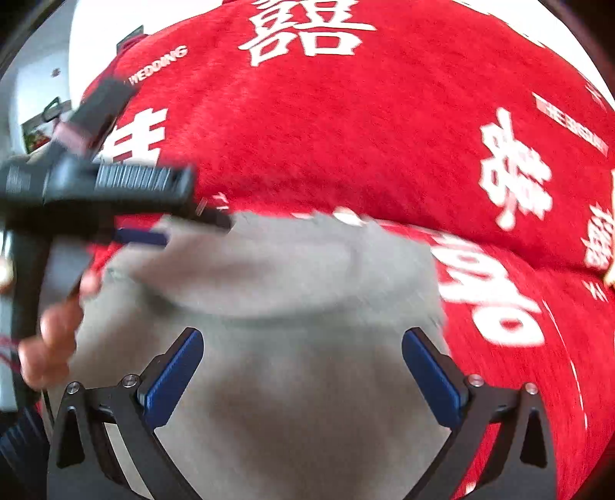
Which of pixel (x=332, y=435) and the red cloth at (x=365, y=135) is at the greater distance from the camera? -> The red cloth at (x=365, y=135).
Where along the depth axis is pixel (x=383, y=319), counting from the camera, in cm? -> Maybe 19.3 centimetres.
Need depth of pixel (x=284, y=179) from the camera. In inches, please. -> Its depth is about 15.1 inches.
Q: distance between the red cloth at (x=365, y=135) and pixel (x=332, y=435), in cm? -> It comes to 37.0 centimetres.
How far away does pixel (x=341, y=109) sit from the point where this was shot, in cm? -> 31.2 centimetres from the camera.
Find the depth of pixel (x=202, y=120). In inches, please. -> I'd say 15.4 inches.
